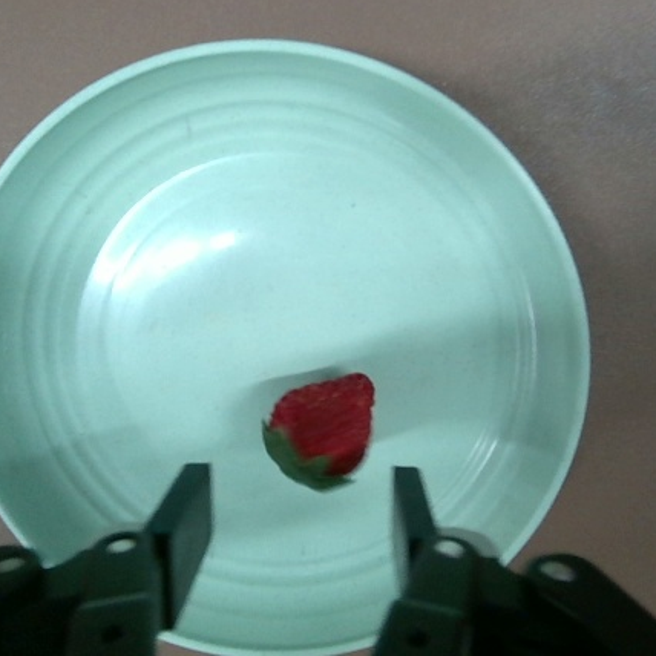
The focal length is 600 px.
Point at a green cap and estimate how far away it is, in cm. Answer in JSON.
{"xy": [293, 457], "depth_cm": 17.1}
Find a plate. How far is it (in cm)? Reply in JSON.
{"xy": [42, 198], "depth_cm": 18.4}
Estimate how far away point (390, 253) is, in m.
0.196
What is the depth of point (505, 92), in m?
0.190
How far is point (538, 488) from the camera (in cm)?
18.9
